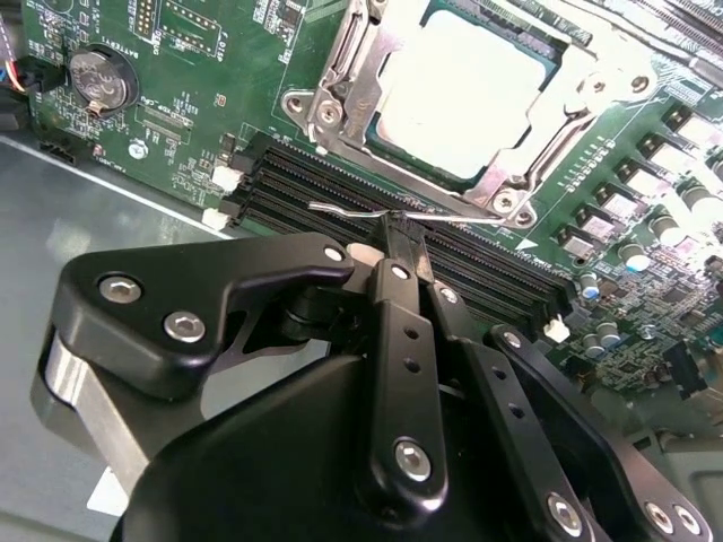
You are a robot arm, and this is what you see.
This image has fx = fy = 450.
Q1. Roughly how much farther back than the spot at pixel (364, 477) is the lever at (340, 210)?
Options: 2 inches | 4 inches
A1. 4 inches

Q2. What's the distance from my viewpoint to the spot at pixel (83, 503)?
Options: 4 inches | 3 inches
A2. 4 inches

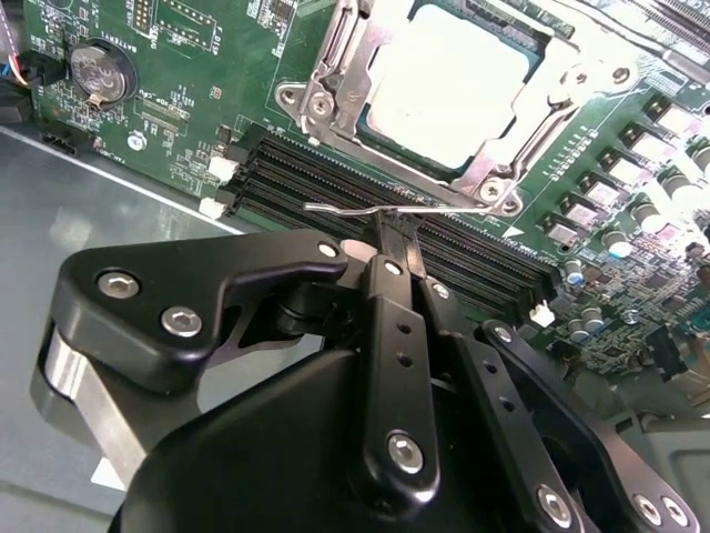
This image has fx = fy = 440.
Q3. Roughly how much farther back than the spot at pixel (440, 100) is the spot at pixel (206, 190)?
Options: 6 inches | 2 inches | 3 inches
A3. 2 inches

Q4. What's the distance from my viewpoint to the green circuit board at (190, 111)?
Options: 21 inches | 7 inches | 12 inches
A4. 7 inches

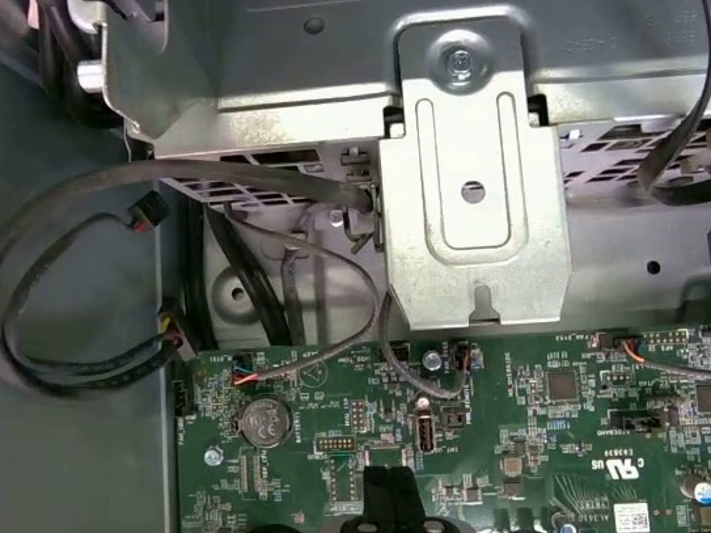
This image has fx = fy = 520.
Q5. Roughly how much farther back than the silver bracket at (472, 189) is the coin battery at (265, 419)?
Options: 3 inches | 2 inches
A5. 3 inches

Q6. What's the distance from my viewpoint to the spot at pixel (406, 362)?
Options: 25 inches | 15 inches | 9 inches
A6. 9 inches

